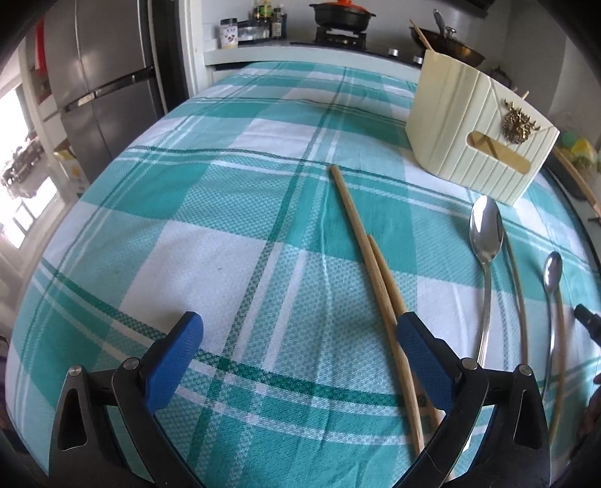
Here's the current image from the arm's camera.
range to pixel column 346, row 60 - 466 mm
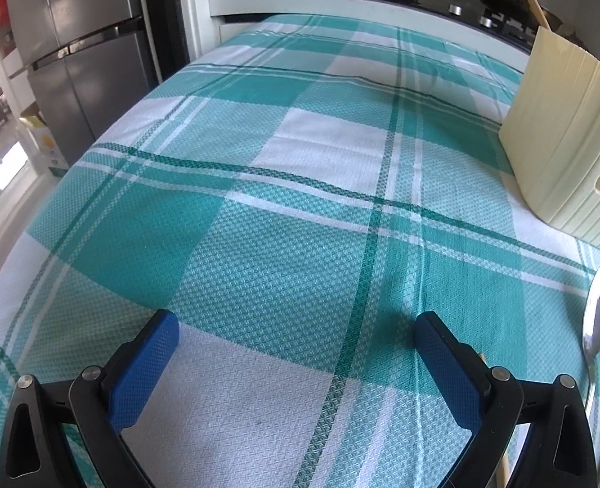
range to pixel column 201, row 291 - 117 mm
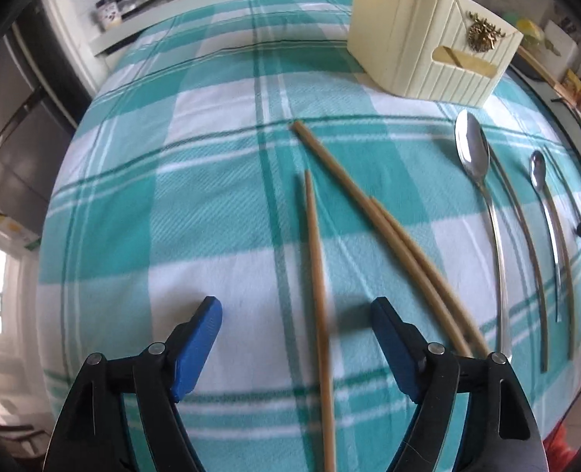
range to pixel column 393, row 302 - 115 mm
